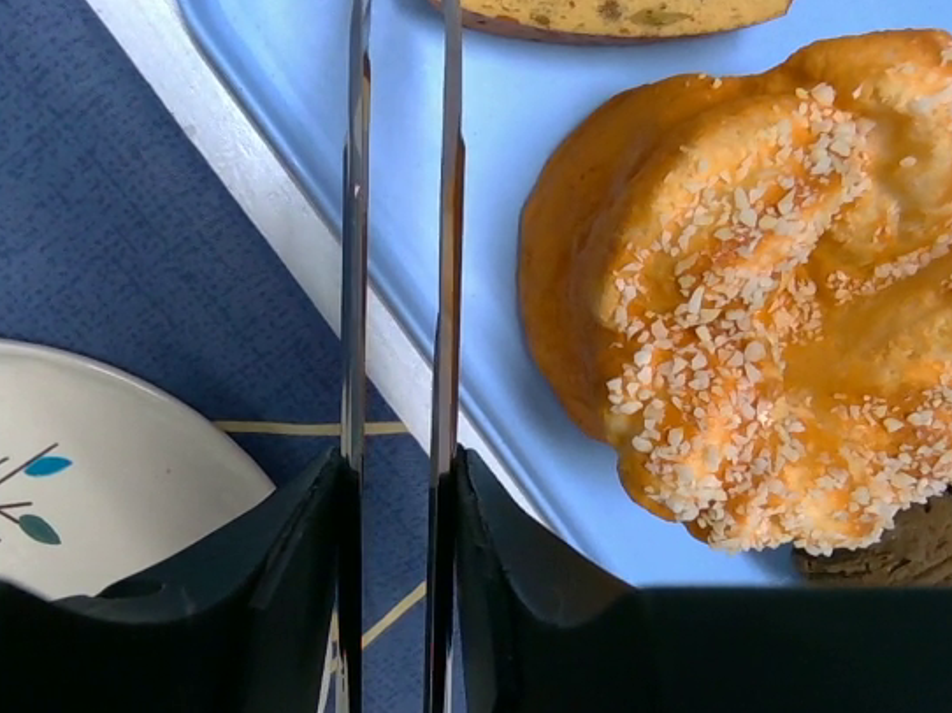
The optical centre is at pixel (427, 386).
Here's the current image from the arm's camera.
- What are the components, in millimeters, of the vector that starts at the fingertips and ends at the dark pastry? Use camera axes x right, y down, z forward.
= (148, 32, 46)
